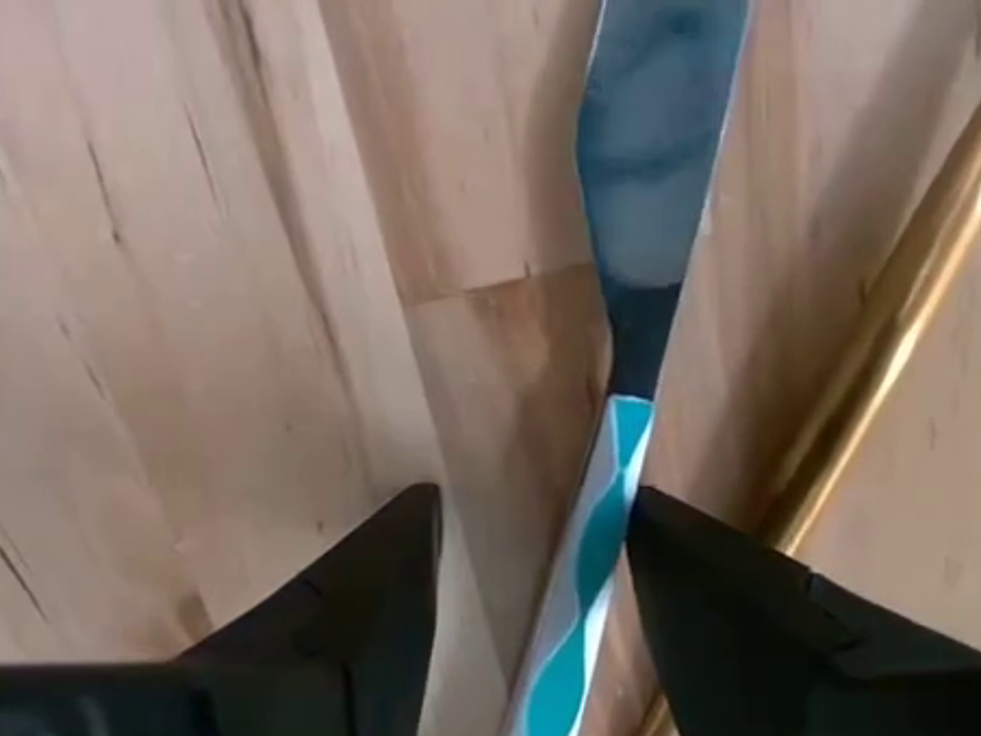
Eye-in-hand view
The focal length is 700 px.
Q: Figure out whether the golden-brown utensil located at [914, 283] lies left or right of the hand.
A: Right.
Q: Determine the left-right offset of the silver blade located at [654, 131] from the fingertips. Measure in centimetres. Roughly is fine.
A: 1 cm right.
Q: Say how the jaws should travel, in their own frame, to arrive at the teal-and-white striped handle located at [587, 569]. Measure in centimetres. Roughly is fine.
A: 1 cm right, 0 cm down, 1 cm back.
